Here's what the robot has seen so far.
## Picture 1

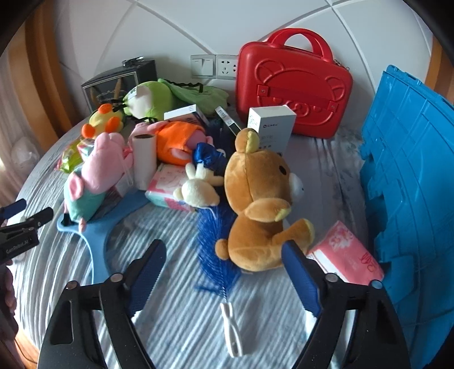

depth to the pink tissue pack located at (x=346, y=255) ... 167 mm
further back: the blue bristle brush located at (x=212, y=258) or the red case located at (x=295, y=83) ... the red case
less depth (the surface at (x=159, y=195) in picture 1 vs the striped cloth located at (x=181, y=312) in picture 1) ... the striped cloth located at (x=181, y=312) in picture 1
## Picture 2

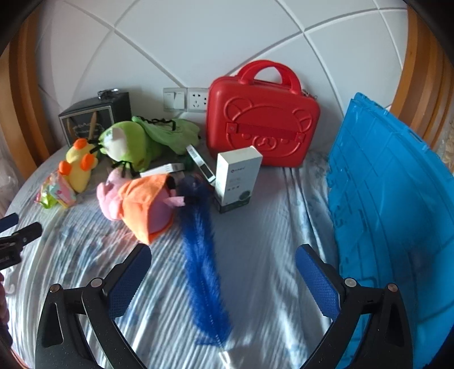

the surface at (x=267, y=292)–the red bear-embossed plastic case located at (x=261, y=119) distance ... 364 mm
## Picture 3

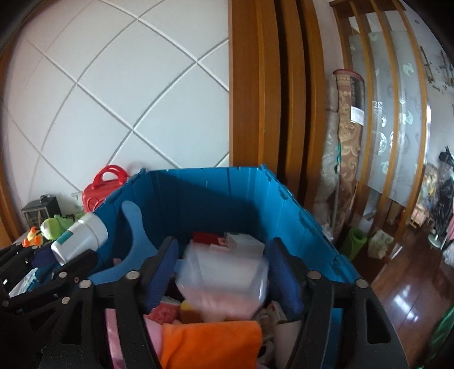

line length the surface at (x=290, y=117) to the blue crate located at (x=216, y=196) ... 478 mm
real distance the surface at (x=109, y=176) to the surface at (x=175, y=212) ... 368 mm
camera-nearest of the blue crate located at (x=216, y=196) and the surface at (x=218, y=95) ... the blue crate located at (x=216, y=196)
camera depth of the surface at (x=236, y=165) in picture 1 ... 222 mm
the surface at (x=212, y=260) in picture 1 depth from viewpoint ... 227 mm
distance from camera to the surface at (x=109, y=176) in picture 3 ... 646 mm
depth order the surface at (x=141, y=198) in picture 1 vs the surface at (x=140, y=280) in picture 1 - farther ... the surface at (x=141, y=198) in picture 1
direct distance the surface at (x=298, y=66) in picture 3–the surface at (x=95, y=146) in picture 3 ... 991 mm
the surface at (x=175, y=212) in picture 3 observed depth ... 583 mm
